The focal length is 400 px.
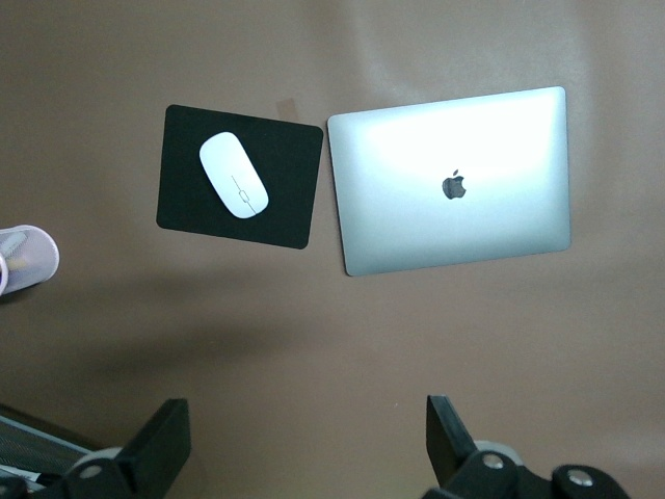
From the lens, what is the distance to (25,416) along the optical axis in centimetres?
59.4

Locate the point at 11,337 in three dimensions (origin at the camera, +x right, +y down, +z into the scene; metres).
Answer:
(-0.465, 0.120, 0.574)

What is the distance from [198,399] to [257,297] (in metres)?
0.179

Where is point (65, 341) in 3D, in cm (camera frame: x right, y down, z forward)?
(-38.8, 12.6, 57.4)

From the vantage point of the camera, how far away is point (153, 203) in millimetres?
539

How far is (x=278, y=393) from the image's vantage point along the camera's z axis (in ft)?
1.912

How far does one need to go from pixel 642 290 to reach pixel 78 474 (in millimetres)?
665

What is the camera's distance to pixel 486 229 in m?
0.534

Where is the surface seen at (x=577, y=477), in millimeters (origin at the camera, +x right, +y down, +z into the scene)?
(58, 53, 95)

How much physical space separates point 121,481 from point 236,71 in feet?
1.665

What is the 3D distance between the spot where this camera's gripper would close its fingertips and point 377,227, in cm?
38.9

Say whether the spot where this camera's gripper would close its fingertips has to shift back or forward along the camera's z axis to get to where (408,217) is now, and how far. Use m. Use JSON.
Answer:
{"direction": "forward", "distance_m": 0.368}

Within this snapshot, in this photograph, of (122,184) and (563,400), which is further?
(563,400)

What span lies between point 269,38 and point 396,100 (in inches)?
6.98

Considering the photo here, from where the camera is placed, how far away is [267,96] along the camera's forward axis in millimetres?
515

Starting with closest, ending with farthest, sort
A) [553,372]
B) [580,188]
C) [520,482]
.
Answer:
[520,482]
[580,188]
[553,372]

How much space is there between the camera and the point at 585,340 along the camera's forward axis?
1.853 feet

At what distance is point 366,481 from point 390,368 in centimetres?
18.6

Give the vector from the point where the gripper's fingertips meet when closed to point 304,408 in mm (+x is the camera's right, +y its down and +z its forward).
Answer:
(-35, 162, 422)

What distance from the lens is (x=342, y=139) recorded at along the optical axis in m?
0.516

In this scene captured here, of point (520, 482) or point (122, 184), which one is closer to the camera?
point (520, 482)

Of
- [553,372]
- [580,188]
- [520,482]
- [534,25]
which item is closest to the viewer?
[520,482]

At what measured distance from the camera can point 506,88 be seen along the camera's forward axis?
1.674 ft

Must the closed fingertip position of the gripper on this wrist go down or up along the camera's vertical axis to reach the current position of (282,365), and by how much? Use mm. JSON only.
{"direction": "down", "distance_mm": 97}

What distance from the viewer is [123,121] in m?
0.522

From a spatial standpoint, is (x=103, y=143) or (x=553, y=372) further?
(x=553, y=372)

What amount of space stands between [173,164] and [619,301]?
63.8 cm
